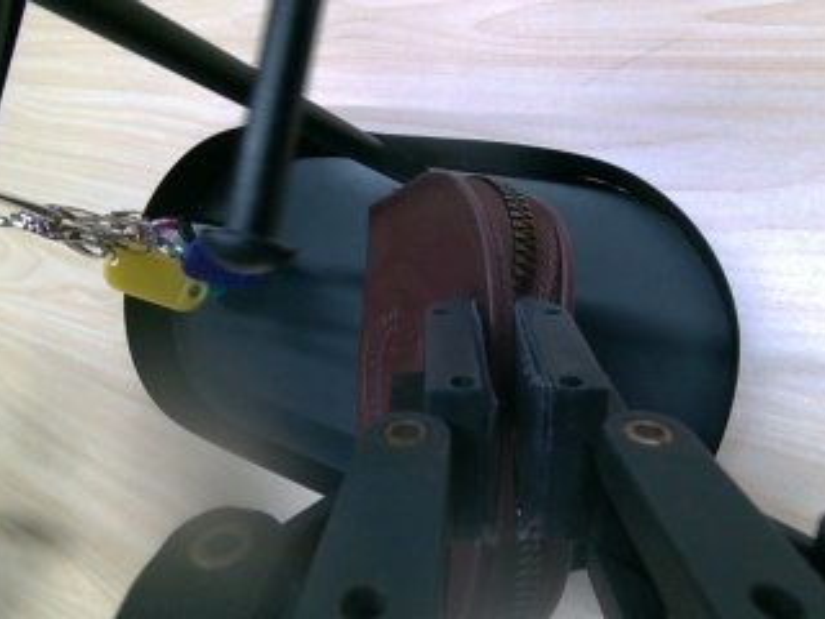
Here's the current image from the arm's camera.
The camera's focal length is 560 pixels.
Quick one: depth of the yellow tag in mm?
Approx. 234 millimeters

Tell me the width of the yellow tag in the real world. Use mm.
Approx. 21 millimeters

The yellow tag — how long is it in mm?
Approx. 45 millimeters

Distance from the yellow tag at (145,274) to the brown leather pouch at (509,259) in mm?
Approx. 179 millimeters

